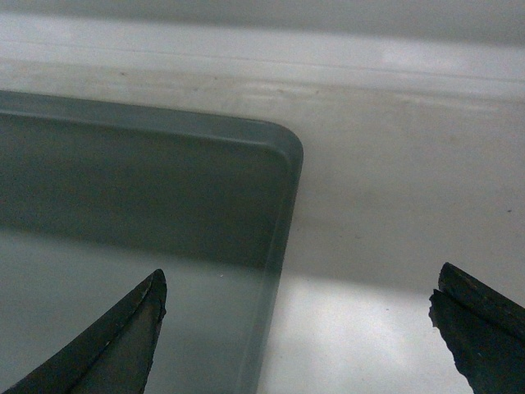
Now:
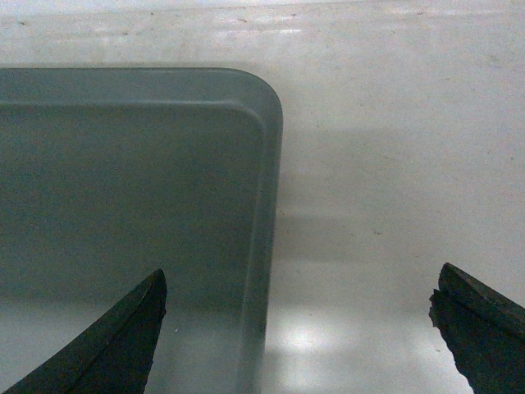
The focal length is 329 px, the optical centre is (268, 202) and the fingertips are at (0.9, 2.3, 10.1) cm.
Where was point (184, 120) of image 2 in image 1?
[232, 151]
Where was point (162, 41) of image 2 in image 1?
[222, 97]
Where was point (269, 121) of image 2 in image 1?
[293, 159]
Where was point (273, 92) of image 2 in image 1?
[299, 141]
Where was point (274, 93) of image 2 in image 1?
[299, 141]
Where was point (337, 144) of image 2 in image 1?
[337, 181]
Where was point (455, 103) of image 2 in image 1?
[420, 164]
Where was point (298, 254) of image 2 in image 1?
[305, 244]
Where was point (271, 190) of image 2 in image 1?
[290, 202]
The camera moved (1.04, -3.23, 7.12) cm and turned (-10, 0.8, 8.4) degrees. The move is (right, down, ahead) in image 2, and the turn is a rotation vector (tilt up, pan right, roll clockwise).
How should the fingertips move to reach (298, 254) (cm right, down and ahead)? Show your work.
In image 1: (305, 244)
Lens distortion: small
With the camera's turn undone = (305, 244) rotated by (10, -0.8, -8.4) degrees = (302, 181)
Disparity in y = 181 - 254 = -73 px
Pixels from centre = 181 - 202 = -21 px
Depth = (focal length · move down - pixels from centre · move ahead) / disparity = (329 · (-3.23) - (-21) · 7.12) / (-73) = (-1062.67 - (-149.52)) / (-73) = -913.15 / (-73) = 12.5 cm
Right of the camera = (x - centre x) · depth / focal length = (298 - 268) · 12.5 / 329 = 1.1 cm
Down from the camera = (y - centre y) · depth / focal length = (254 - 202) · 12.5 / 329 = 2.0 cm
Offset = (right, down, depth) - fingertips = (1.1, 2.0, 12.5) - (0.9, 2.3, 10.1) = (0.2, -0.3, 2.4) cm
If I closed now, would that point be between the fingertips? no
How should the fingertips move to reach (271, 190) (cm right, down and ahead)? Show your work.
In image 1: (290, 202)
Lens distortion: small
With the camera's turn undone = (290, 202) rotated by (10, -0.8, -8.4) degrees = (281, 141)
Disparity in y = 141 - 190 = -49 px
Pixels from centre = 141 - 202 = -61 px
Depth = (focal length · move down - pixels from centre · move ahead) / disparity = (329 · (-3.23) - (-61) · 7.12) / (-49) = (-1062.67 - (-434.32)) / (-49) = -628.35 / (-49) = 12.8 cm
Right of the camera = (x - centre x) · depth / focal length = (271 - 268) · 12.8 / 329 = 0.1 cm
Down from the camera = (y - centre y) · depth / focal length = (190 - 202) · 12.8 / 329 = -0.5 cm
Offset = (right, down, depth) - fingertips = (0.1, -0.5, 12.8) - (0.9, 2.3, 10.1) = (-0.8, -2.8, 2.7) cm
If I closed now, would that point be between the fingertips? no
